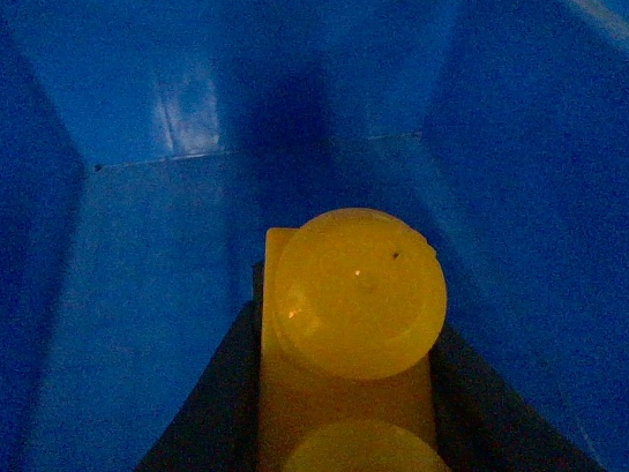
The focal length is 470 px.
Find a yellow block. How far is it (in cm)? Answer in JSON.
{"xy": [356, 294], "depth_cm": 7.1}
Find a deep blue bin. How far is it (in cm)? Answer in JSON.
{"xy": [117, 136], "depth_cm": 39.4}
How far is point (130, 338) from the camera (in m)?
0.30
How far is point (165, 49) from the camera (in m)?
0.35
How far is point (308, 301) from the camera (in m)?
0.07
